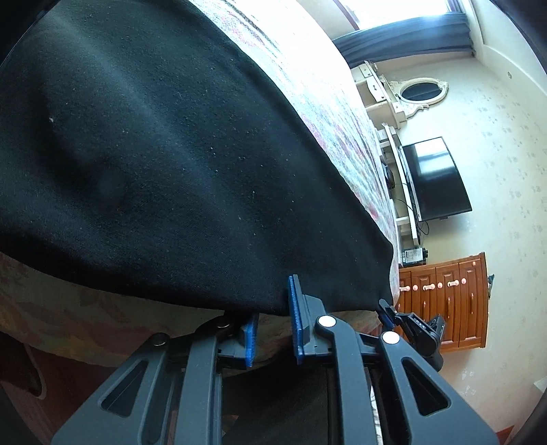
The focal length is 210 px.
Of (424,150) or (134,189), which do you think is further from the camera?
(424,150)

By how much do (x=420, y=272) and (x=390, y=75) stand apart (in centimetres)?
275.7

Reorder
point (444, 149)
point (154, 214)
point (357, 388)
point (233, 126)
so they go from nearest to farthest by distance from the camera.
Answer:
point (357, 388) < point (154, 214) < point (233, 126) < point (444, 149)

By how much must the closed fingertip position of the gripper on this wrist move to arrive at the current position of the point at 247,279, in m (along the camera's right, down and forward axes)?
(-0.011, -0.011, -0.041)

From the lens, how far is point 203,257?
0.250ft

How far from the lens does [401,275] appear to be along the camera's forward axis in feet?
3.777

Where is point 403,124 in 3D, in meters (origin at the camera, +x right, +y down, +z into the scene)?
(1.477, -1.159, 1.827)

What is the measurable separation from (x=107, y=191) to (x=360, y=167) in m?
0.435

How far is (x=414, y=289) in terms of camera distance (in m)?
1.050

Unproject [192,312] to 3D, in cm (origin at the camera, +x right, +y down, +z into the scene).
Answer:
(-4.4, 4.7, 10.1)

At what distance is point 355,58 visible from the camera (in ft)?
6.668

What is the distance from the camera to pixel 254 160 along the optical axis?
117 mm

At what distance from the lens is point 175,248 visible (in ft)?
0.226

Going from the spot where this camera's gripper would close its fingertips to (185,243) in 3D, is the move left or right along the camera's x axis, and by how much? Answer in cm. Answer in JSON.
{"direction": "left", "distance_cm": 3.3}

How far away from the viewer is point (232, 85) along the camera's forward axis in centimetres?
11.4

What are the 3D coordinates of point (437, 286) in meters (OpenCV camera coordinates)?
(0.998, 0.368, 0.941)

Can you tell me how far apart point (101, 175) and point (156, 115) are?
1.46 inches

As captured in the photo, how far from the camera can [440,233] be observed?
4.309 feet

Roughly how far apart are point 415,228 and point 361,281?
1387mm

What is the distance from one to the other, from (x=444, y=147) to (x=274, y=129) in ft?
6.643

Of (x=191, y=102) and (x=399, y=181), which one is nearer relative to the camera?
(x=191, y=102)

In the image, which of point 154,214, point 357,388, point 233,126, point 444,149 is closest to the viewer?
point 357,388

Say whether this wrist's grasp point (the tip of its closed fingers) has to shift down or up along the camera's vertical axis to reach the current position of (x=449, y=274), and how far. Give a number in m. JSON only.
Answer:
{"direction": "down", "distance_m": 0.256}

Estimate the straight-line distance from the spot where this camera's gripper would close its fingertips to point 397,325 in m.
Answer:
0.277

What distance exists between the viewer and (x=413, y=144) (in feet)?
5.008

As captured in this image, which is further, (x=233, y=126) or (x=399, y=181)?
(x=399, y=181)

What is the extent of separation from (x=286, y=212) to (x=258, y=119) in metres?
0.067
